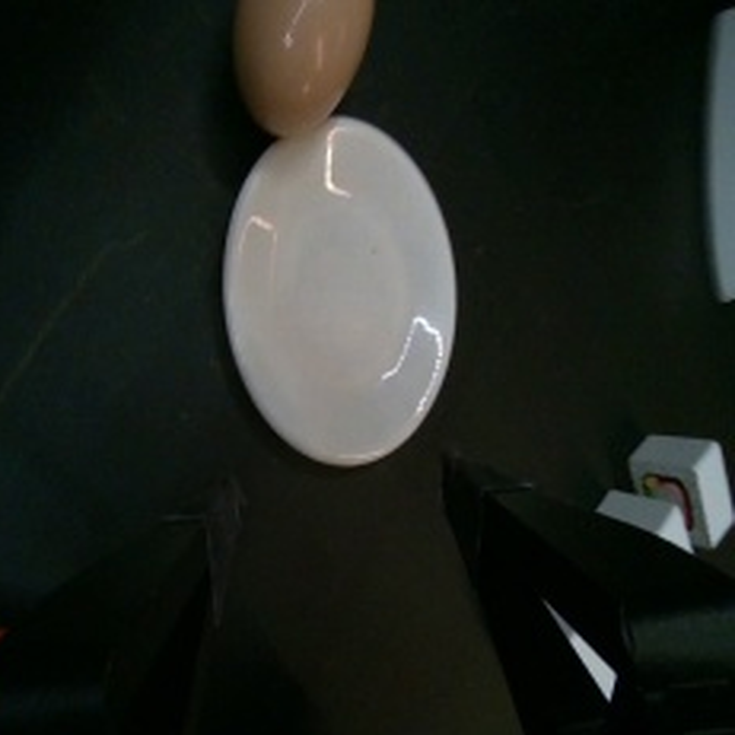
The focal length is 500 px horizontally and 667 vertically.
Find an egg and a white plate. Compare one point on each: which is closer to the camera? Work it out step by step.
Egg: pixel (300, 52), depth ≈ 16.5 cm
White plate: pixel (345, 294), depth ≈ 20.6 cm
Depths: 16.5 < 20.6
Closer to the camera: egg
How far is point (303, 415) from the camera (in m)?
0.196
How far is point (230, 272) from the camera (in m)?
0.183
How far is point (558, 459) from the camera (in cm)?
28.3
